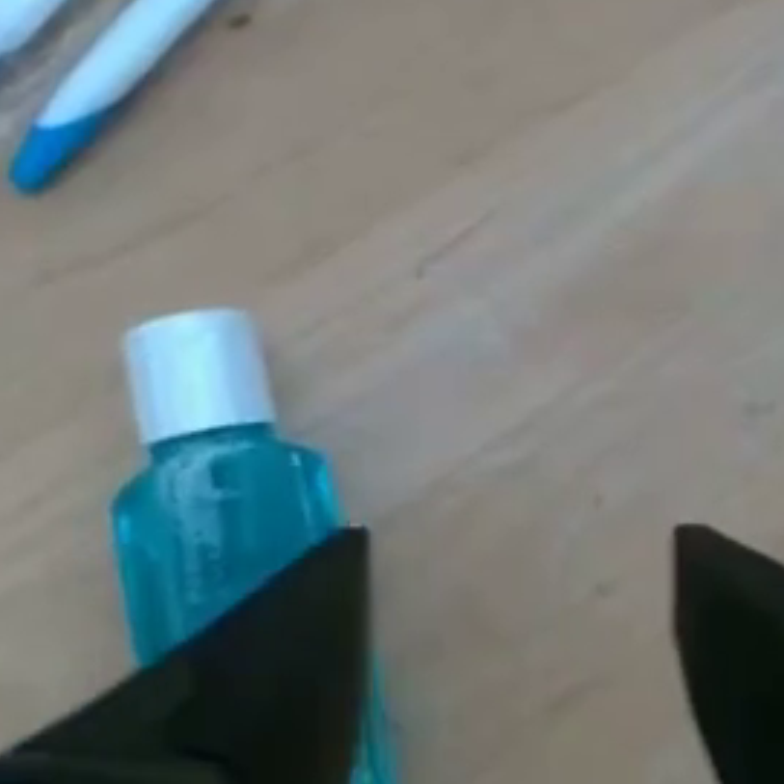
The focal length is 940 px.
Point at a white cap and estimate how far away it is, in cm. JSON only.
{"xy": [192, 351], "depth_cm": 14.6}
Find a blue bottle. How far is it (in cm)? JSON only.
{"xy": [224, 513], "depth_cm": 14.2}
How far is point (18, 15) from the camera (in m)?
0.170
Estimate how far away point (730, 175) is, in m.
0.192
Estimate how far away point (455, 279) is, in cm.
18.1
